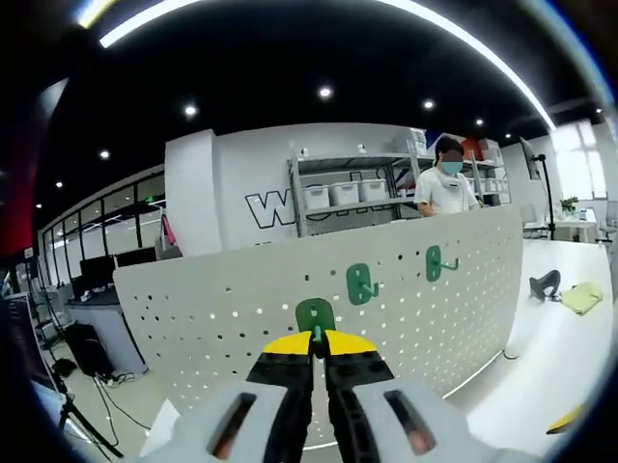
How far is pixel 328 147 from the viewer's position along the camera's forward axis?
2.685 m

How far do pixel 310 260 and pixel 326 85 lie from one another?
280.7 centimetres

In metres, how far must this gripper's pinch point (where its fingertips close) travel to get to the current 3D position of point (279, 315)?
0.079

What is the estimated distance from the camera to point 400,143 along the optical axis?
2.590 meters

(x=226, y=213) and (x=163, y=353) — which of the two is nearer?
(x=163, y=353)

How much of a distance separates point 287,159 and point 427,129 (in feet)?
8.977

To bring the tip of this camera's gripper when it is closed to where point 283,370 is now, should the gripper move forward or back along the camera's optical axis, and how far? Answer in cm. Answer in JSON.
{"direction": "back", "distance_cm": 5.6}

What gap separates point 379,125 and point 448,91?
1431 millimetres

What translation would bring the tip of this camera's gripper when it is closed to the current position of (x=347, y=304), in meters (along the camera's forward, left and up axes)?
(0.077, -0.037, -0.020)

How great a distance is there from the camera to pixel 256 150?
250.5cm

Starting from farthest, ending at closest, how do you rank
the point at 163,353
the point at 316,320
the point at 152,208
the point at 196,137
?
the point at 152,208 > the point at 196,137 > the point at 163,353 > the point at 316,320

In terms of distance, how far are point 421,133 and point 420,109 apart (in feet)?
2.696

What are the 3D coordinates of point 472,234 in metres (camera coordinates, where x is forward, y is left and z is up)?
(0.230, -0.229, 0.002)

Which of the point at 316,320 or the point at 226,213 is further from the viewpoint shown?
the point at 226,213

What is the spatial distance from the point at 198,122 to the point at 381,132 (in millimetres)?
2816

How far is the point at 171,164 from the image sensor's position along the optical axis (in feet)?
6.718

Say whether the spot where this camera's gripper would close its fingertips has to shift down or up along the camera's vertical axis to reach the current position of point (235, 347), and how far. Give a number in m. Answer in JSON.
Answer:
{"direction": "down", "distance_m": 0.069}

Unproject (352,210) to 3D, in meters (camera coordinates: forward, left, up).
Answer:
(2.751, -0.530, 0.350)

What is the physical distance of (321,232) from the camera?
2677 millimetres

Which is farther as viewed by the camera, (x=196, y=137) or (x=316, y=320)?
(x=196, y=137)

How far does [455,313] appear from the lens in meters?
0.232

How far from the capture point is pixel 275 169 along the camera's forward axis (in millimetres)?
2559

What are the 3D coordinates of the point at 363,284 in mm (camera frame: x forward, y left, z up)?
(202, -51, -49)

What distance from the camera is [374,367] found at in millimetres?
61

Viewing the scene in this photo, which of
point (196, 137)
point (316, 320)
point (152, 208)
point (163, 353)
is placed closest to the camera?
point (316, 320)

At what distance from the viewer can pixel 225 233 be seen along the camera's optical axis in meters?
2.430

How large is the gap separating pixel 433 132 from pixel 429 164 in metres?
1.169
